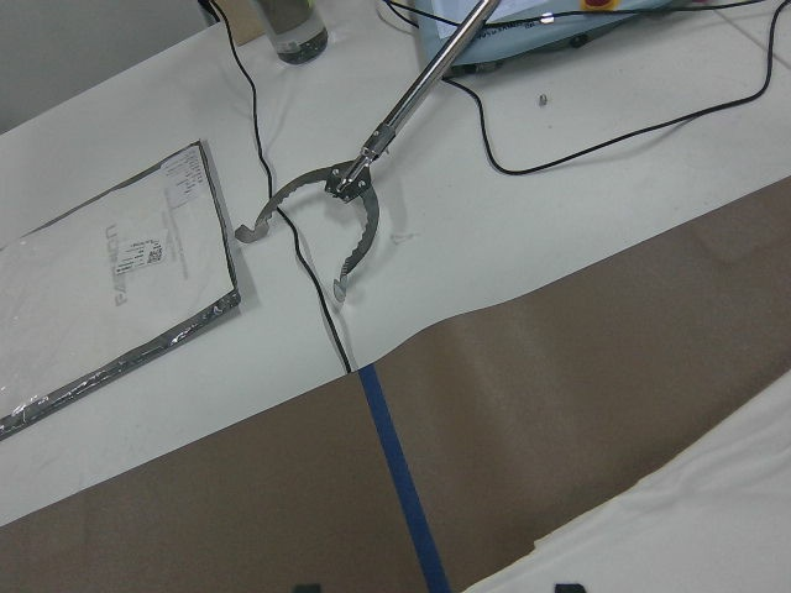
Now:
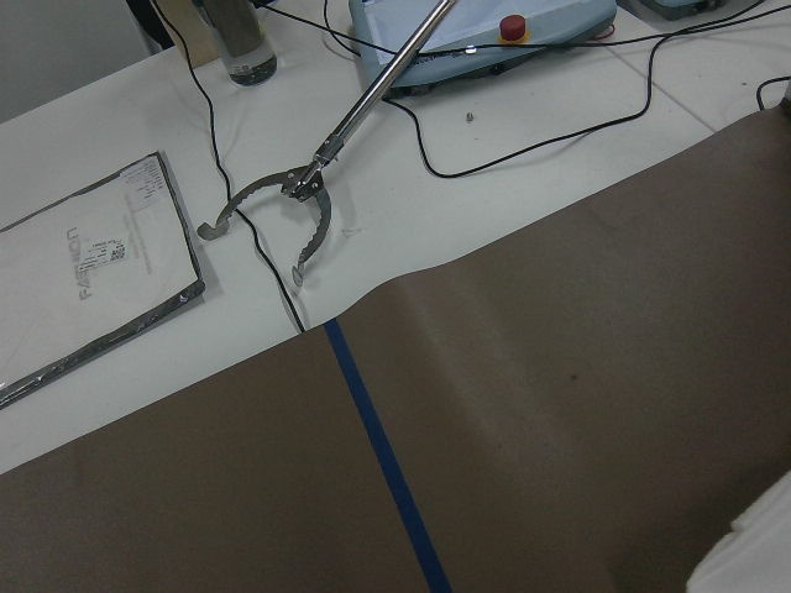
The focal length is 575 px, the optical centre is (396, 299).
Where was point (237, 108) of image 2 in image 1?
[284, 90]
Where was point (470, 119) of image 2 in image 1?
[543, 102]
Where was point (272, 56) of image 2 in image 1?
[322, 30]
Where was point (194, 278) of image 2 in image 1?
[230, 287]
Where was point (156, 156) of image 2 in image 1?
[197, 145]
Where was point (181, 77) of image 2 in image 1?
[226, 56]
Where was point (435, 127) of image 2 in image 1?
[502, 112]
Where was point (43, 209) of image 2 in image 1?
[85, 203]
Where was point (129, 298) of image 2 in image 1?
[164, 306]
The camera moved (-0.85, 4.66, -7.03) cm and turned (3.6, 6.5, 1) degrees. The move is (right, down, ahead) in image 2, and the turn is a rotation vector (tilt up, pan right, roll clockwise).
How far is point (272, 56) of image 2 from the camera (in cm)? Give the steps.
Same point in image 1: (322, 30)
Lens distortion: small
With the camera's turn undone = (322, 30) rotated by (-3.6, -6.5, -1) degrees = (253, 70)
Disparity in x = 253 - 272 = -19 px
Pixels from centre = 253 - 396 = -143 px
Depth = (focal length * move right - pixels from centre * move ahead) / disparity = (575 * (-0.85) - (-143) * (-7.03)) / (-19) = (-488.75 - 1005.29) / (-19) = -1494.04 / (-19) = 78.6 cm
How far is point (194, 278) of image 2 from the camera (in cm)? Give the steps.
Same point in image 1: (230, 287)
Lens distortion: small
With the camera's turn undone = (230, 287) rotated by (-3.6, -6.5, -1) degrees = (157, 327)
Disparity in y = 327 - 278 = 49 px
Pixels from centre = 327 - 299 = 28 px
Depth = (focal length * move down - pixels from centre * move ahead) / disparity = (575 * 4.66 - 28 * (-7.03)) / 49 = (2679.5 - (-196.84)) / 49 = 2876.34 / 49 = 58.7 cm
